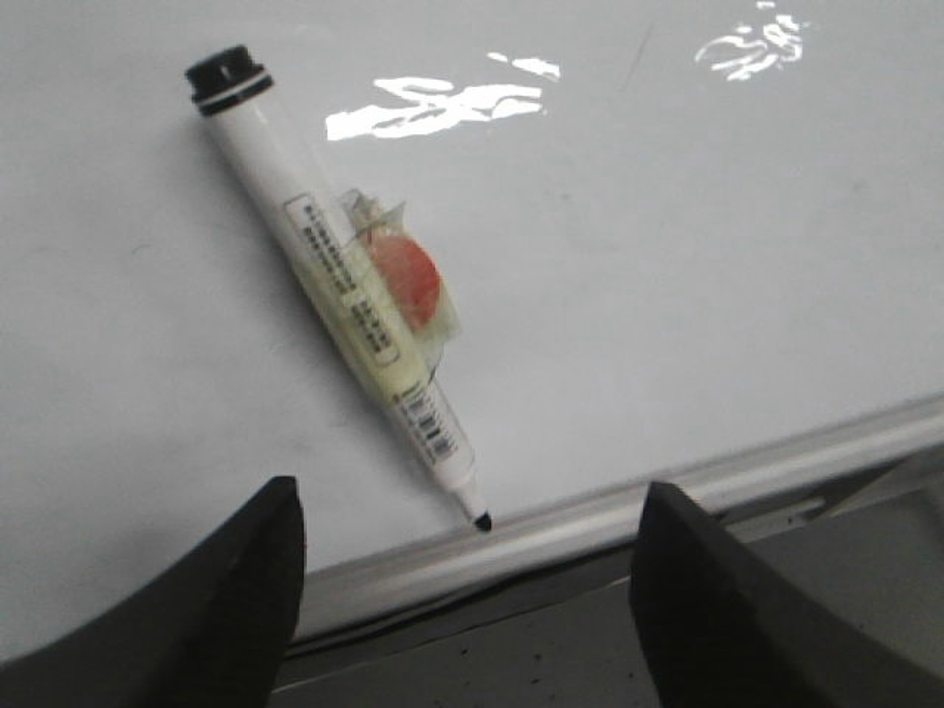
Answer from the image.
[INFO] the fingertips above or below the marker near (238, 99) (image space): below
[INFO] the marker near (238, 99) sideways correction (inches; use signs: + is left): 1.6
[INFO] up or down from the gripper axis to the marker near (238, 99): up
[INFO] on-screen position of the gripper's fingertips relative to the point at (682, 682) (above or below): above
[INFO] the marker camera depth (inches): 5.1
